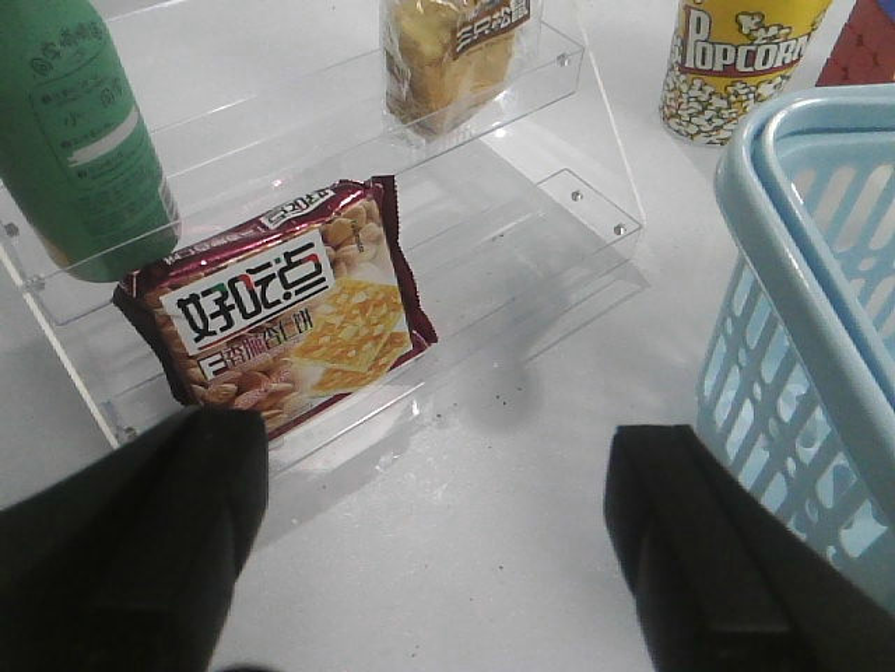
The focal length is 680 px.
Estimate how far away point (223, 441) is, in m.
0.100
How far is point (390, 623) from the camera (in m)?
0.340
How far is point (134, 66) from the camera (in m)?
0.658
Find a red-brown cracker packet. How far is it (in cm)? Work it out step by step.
Position in the image: (281, 314)
Endpoints: (165, 370), (406, 264)
Size in pixels = sqrt((406 - 165)^2 + (370 - 264)^2) = 263 px
Physical size: about 13.5 cm
Distance = focal length * physical size / size in pixels = 680 * 13.5 / 263 = 34.9 cm
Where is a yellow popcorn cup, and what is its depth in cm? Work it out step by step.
Position in the image: (737, 49)
Endpoints: (671, 53), (789, 76)
Size in pixels = sqrt((789 - 671)^2 + (76 - 53)^2) = 120 px
Physical size: about 8.9 cm
Distance = focal length * physical size / size in pixels = 680 * 8.9 / 120 = 50.4 cm
